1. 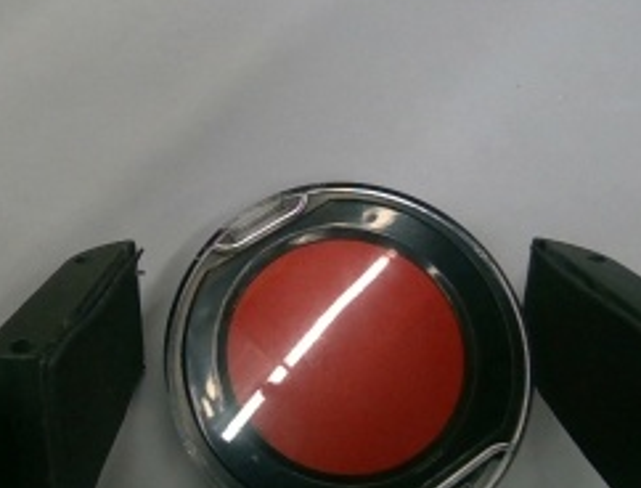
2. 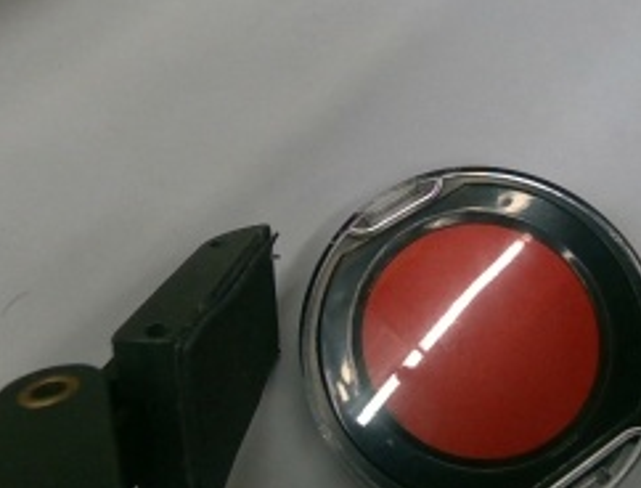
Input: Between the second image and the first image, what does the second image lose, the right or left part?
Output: Right.
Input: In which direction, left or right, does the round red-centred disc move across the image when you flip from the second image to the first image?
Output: Left.
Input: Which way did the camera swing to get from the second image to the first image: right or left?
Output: Right.
